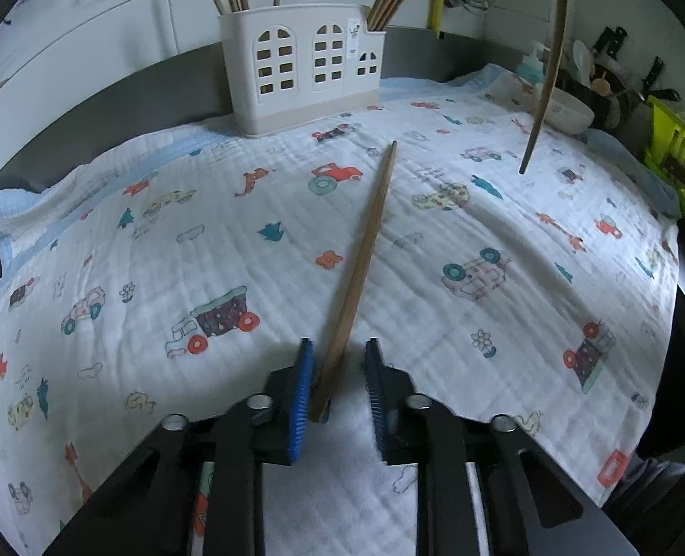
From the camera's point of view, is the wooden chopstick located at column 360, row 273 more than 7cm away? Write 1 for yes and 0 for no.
1
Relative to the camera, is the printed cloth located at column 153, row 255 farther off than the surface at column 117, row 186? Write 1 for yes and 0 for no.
0
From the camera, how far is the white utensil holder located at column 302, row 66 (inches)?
9.0in
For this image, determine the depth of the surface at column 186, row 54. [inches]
8.6in
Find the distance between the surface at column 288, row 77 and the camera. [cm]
23.1cm
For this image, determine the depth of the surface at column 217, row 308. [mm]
141mm
